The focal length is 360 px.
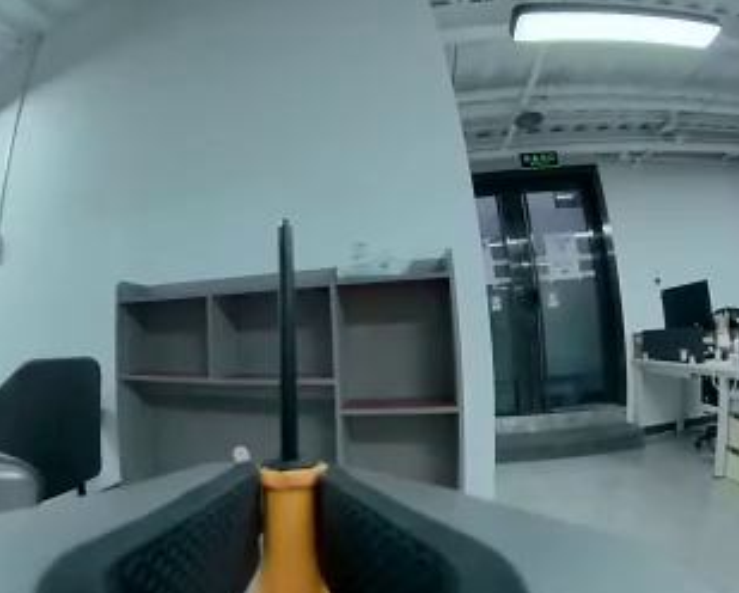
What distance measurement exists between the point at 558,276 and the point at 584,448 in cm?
157.0

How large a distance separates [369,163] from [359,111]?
0.168m

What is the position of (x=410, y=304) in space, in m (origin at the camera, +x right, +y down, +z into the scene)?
(0.099, 0.020, 0.880)

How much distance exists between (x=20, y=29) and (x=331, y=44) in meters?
1.963

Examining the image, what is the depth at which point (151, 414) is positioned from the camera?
3.006ft

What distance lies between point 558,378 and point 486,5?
307.2 centimetres

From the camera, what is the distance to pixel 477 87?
2.406 metres

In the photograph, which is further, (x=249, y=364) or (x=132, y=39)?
(x=132, y=39)

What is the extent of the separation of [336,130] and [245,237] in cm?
39.3

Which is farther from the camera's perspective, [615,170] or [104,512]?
[615,170]

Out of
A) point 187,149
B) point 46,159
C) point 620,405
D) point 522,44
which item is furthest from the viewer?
point 620,405

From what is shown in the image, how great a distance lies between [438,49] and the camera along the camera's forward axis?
94.0cm

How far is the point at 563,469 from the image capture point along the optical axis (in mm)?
2512

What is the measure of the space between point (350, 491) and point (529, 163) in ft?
10.766

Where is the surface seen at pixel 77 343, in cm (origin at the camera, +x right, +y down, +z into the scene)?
(-100.1, 16.8, 98.7)

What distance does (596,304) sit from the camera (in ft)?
10.876

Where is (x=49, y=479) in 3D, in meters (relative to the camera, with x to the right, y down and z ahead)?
(-0.834, 0.507, 0.664)

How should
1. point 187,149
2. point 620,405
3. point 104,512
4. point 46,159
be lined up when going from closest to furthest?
1. point 104,512
2. point 187,149
3. point 46,159
4. point 620,405

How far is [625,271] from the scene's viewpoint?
10.439 feet

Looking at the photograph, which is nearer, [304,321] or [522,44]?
[304,321]

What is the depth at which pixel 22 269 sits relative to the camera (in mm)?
1063

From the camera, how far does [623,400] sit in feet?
10.175

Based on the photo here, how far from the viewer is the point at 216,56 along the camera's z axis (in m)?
1.028
